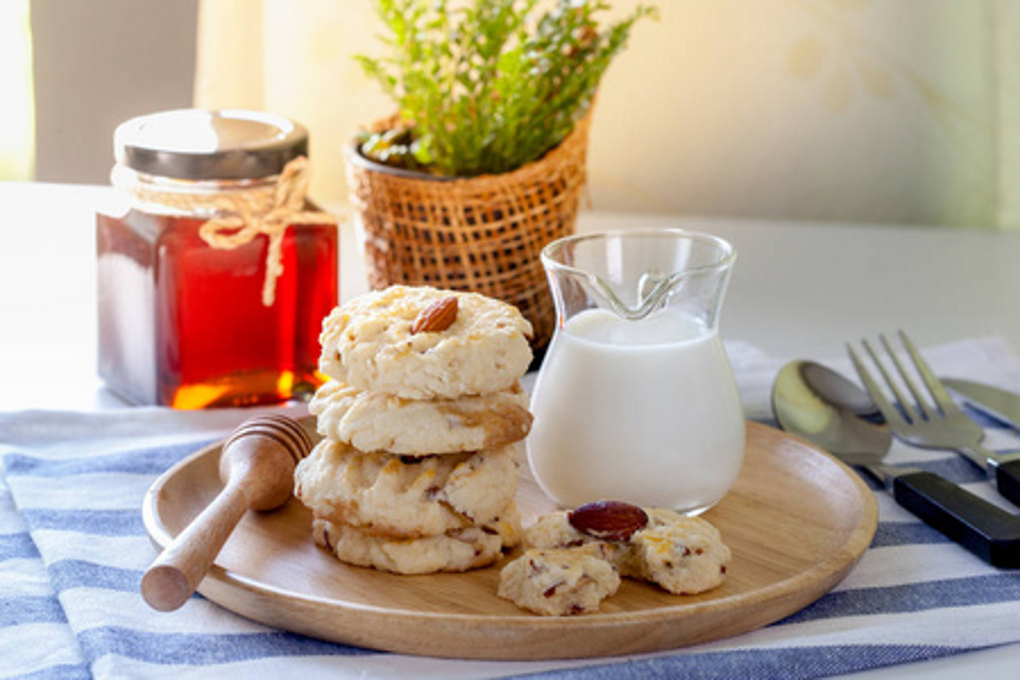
**Figure out whether the glass jar of honey at (x=214, y=261) or the round wooden tray is nearer the camera.**
round wooden tray

**what is distance between the woven basket planter at (x=472, y=227) and the round wooden tray at (x=463, y=615)
I need it in inches. Just the number.**
11.1

**How wide is the glass milk pitcher, so I know how far to open the claw? I need it in inches. Just the number.**
2.5

**For my lab report, what is the width of the glass jar of honey at (x=214, y=261)? I need it in inches. Just the number.**
3.6

**What would the almond cookie at (x=406, y=488) measure tip to tip? I need it in inches. Just the number.**
2.6

**how long is the thing, the round wooden tray
I need it in inches. Just the number.**
8.4

**For this image, determine the depth of the wooden honey dipper. I need it in inches. Just the number.**
27.0

**how long is the glass milk pitcher
I need it in inches. Just the number.**
3.5

